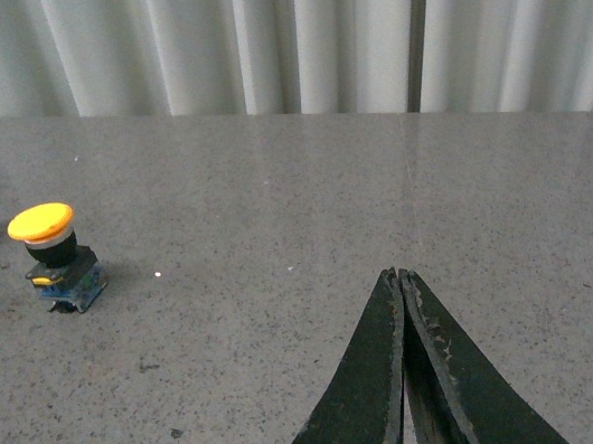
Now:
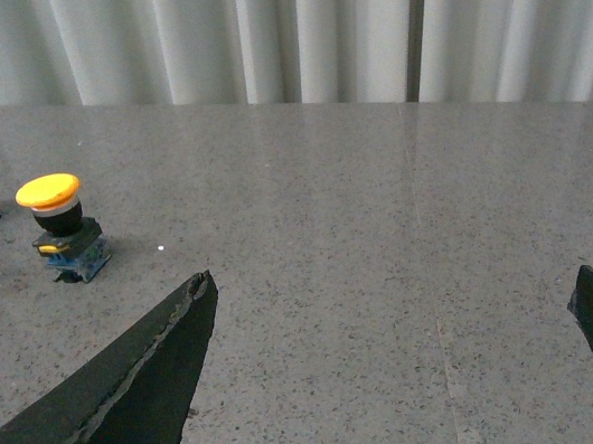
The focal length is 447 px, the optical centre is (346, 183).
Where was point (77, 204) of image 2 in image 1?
[71, 234]
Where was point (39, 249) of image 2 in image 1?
[33, 281]
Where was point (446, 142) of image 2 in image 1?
[448, 156]
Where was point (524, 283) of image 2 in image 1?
[528, 313]
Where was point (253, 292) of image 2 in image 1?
[251, 323]
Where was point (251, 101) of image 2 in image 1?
[249, 111]
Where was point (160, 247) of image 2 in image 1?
[157, 273]
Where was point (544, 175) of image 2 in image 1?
[548, 192]
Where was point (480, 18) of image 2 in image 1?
[482, 27]
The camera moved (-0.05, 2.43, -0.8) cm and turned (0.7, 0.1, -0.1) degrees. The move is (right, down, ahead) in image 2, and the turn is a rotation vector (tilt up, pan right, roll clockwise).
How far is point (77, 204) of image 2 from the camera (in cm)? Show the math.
In image 1: (71, 234)
Lens distortion: small
Without the rotation = (71, 234) rotated by (-0.7, -0.1, 0.1) degrees = (69, 239)
Parallax in y = 239 - 204 = 35 px
Pixels from centre = 239 - 183 = 56 px
Depth = (focal length × move down - pixels from centre × move ahead) / parallax = (447 × 2.43 - 56 × (-0.8)) / 35 = (1086.21 - (-44.8)) / 35 = 1131.01 / 35 = 32.3 cm
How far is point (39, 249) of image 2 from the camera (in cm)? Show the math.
In image 1: (33, 281)
Lens distortion: small
Without the rotation = (33, 281) rotated by (-0.7, -0.1, 0.1) degrees = (31, 286)
Parallax in y = 286 - 249 = 37 px
Pixels from centre = 286 - 183 = 103 px
Depth = (focal length × move down - pixels from centre × move ahead) / parallax = (447 × 2.43 - 103 × (-0.8)) / 37 = (1086.21 - (-82.4)) / 37 = 1168.61 / 37 = 31.6 cm
